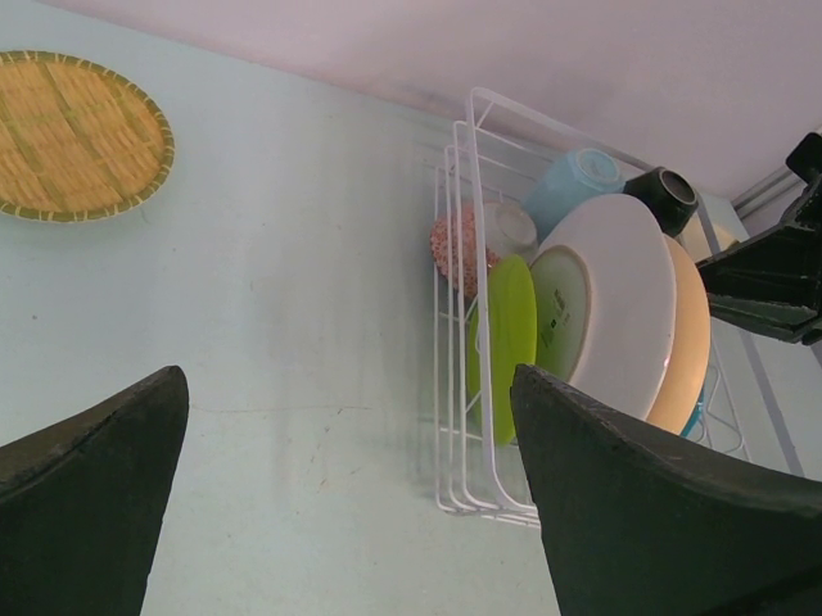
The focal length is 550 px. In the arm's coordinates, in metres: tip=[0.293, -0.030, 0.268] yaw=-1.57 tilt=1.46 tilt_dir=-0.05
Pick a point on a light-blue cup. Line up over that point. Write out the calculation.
Light-blue cup: pixel (585, 176)
Going straight down, the gripper lands at: (202, 541)
Error right in the picture ~ 0.286 m
Error up in the picture ~ 0.314 m
Picture right, in the arm's axes = (cos(yaw), sin(yaw)) = (cos(-1.57), sin(-1.57)) = (0.001, -1.000)
Picture up, in the arm's axes = (-sin(yaw), cos(yaw)) = (1.000, 0.001)
Move = error right * picture right + error up * picture up = 0.286 * (0.001, -1.000) + 0.314 * (1.000, 0.001) = (0.314, -0.286) m
New position = tip + move = (0.293, -0.030) + (0.314, -0.286) = (0.607, -0.316) m
Distance to move = sqrt(0.314**2 + (-0.286)**2) = 0.425 m
Lined up before moving (within 0.02 m)? 0.425 >= 0.02, so no
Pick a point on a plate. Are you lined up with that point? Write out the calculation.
Plate: pixel (603, 266)
Going straight down, the gripper lands at: (202, 541)
Error right in the picture ~ 0.210 m
Error up in the picture ~ 0.152 m
Picture right, in the arm's axes = (cos(yaw), sin(yaw)) = (cos(-1.57), sin(-1.57)) = (0.001, -1.000)
Picture up, in the arm's axes = (-sin(yaw), cos(yaw)) = (1.000, 0.001)
Move = error right * picture right + error up * picture up = 0.210 * (0.001, -1.000) + 0.152 * (1.000, 0.001) = (0.152, -0.210) m
New position = tip + move = (0.293, -0.030) + (0.152, -0.210) = (0.445, -0.240) m
Distance to move = sqrt(0.152**2 + (-0.210)**2) = 0.259 m
Lined up (within 0.02 m)? 0.259 >= 0.02, so no
